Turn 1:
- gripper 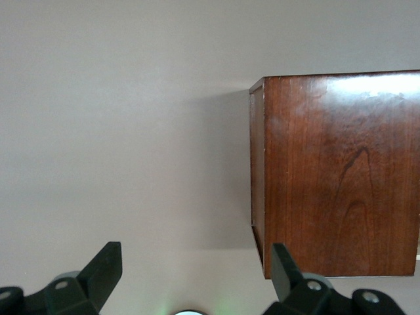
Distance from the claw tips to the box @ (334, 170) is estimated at 32.2 cm.
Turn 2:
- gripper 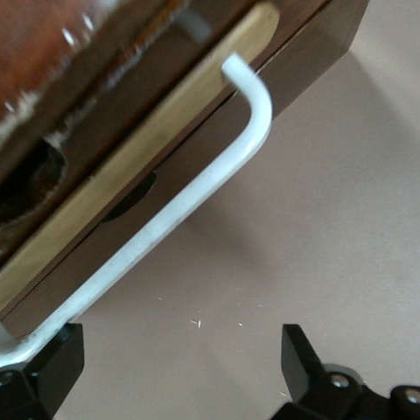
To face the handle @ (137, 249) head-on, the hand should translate 1.3 cm to the left and 5.3 cm up.
